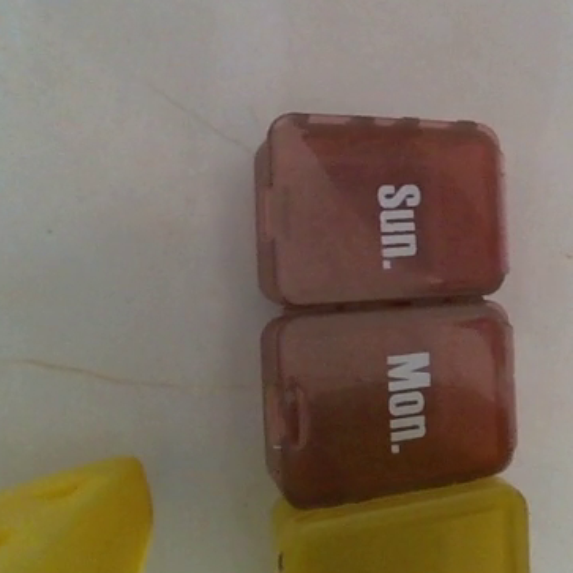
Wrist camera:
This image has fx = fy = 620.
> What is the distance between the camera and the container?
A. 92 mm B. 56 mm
A
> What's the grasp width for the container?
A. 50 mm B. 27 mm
B
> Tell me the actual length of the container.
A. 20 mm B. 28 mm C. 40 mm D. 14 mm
C
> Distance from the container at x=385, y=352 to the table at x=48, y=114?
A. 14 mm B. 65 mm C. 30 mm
B
